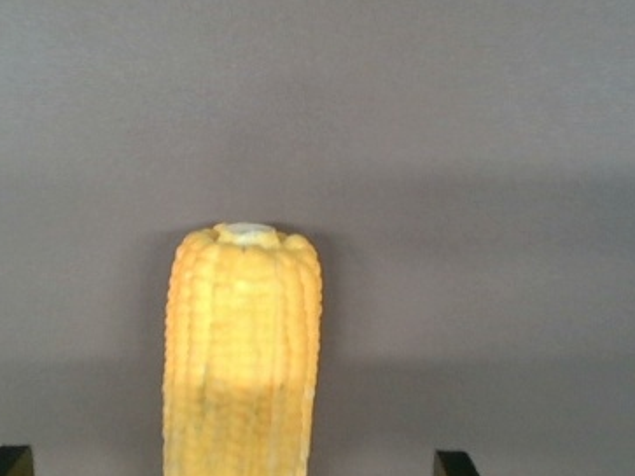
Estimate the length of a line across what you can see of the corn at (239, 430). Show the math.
Physical span ~ 4.7 cm
Edges: (163, 427), (308, 434)
Apparent span = sqrt((308 - 163)**2 + (434 - 427)**2) = 145 px
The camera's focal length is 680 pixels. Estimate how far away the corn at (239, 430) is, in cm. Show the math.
Distance from the camera = focal length * physical span / apparent span = 680 * 4.7 / 145 = 22.0 cm
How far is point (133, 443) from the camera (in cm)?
26.1
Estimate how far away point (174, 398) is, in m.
0.217
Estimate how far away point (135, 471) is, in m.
0.262
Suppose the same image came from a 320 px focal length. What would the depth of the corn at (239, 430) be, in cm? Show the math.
Distance from the camera = focal length * physical span / apparent span = 320 * 4.7 / 145 = 10.4 cm
